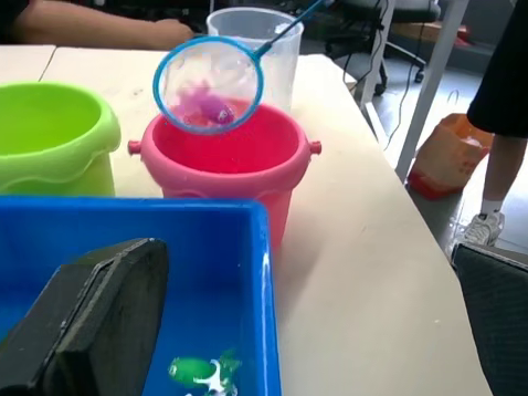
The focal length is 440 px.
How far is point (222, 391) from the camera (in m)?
0.246
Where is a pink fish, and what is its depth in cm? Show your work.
Location: (196, 101)
Opposite edges: (177, 93), (230, 108)
Span in the image = sqrt((230 - 177)^2 + (108 - 93)^2) = 55 px
True span: about 3.7 cm
Depth = focal length * true span / span in the image = 440 * 3.7 / 55 = 29.6 cm
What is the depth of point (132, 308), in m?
0.073
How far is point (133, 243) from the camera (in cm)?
8.3
